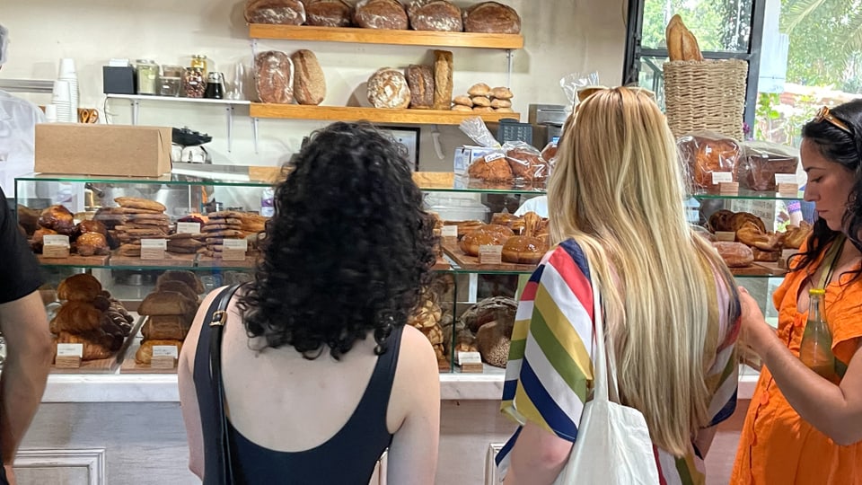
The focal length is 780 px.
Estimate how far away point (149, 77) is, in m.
4.14
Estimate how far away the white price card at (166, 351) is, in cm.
187.9
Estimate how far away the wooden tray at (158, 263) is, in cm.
185.7
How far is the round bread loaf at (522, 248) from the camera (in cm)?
193.8
